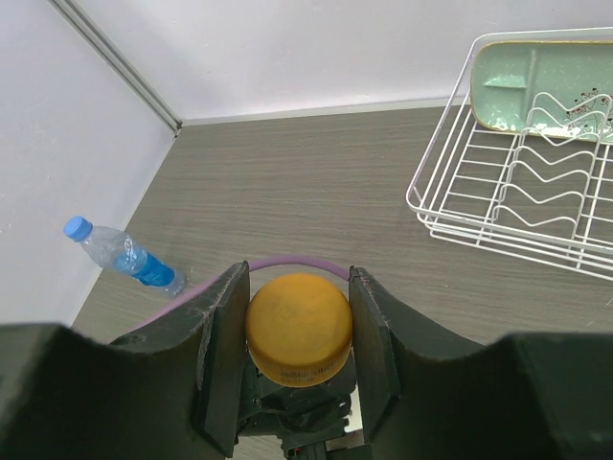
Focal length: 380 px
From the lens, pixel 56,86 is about 74.4cm away.
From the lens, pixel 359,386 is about 12.3cm away.
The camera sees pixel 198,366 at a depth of 7.6cm.
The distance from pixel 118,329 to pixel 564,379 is 75.5cm.
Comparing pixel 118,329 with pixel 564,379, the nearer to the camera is pixel 564,379.
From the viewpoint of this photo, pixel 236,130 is 85.2cm away.
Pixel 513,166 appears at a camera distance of 52.4cm.
